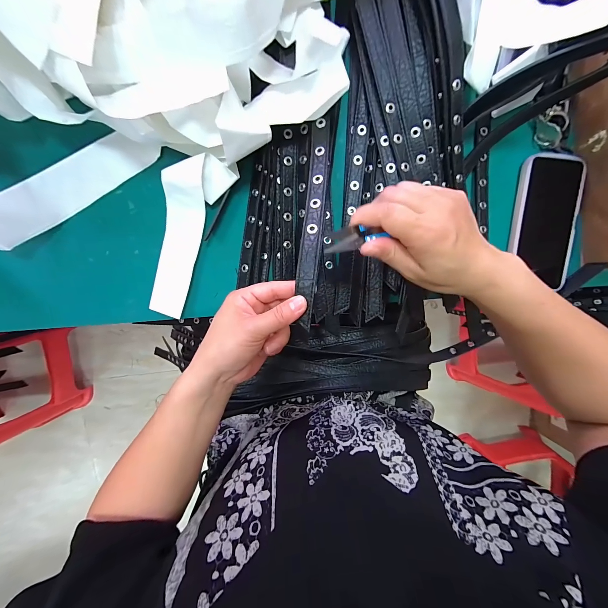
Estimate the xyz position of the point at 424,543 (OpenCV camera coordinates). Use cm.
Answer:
(8.1, 16.0, 17.6)

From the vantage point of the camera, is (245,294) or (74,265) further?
(74,265)

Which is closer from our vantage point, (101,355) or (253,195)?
(253,195)

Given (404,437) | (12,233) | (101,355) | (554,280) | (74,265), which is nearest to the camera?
(404,437)

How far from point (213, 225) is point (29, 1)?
0.20 metres

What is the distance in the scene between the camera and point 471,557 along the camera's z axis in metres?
0.17

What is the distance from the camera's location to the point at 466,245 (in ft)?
0.68

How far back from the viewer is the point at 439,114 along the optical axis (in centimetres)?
28.8

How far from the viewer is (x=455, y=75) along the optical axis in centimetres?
27.0

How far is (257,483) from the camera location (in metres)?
0.21

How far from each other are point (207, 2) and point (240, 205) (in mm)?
158

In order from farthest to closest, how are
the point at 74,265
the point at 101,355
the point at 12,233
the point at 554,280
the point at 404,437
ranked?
the point at 101,355 > the point at 554,280 > the point at 74,265 > the point at 12,233 > the point at 404,437

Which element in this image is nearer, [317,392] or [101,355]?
[317,392]

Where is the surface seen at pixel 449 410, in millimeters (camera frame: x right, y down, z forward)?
(653, 478, 1181)

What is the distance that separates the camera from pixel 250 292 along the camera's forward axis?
24.7cm

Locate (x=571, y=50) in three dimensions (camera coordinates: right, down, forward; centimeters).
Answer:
(25.0, -23.7, 24.6)

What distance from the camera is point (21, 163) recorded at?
0.29 meters

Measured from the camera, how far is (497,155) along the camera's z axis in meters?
0.38

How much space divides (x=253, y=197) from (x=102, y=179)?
0.550ft

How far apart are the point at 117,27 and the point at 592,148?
0.54 m

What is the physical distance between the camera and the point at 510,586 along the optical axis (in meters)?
0.15

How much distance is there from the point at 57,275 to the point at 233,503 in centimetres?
32.2

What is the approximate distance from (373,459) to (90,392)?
50.16 inches
